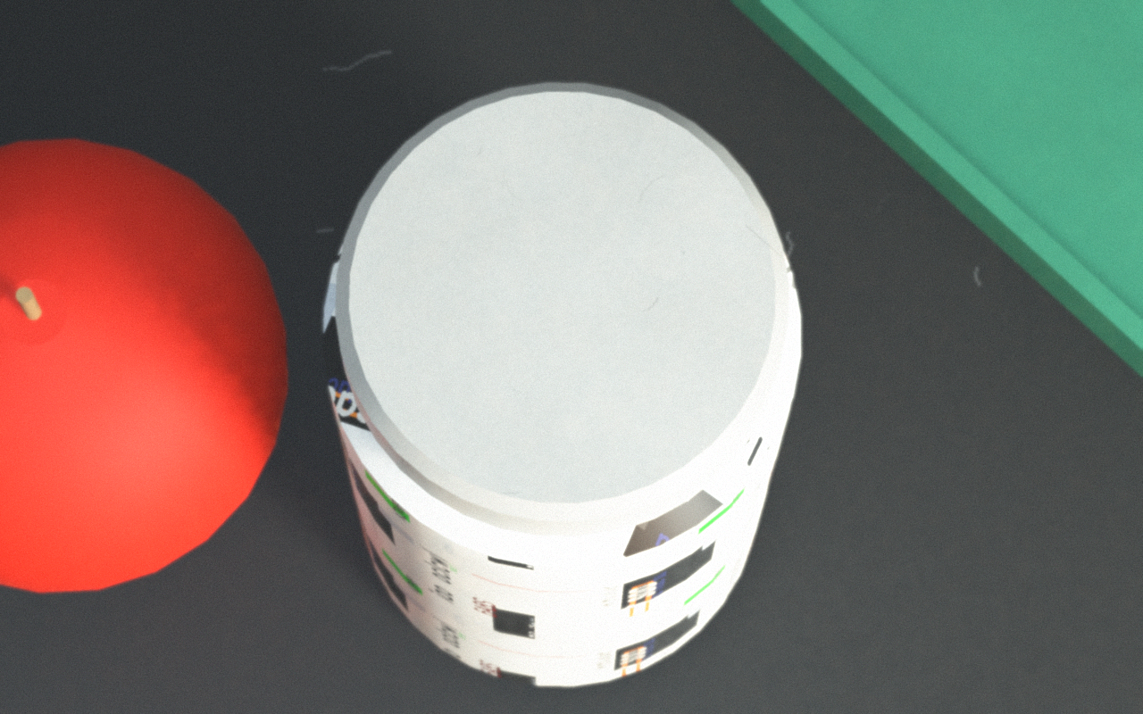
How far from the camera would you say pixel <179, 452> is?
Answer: Maybe 57.6 cm.
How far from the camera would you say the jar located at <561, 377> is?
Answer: Maybe 50.2 cm.
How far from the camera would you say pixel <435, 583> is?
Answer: Maybe 55.9 cm.
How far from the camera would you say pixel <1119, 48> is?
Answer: Maybe 64.9 cm.
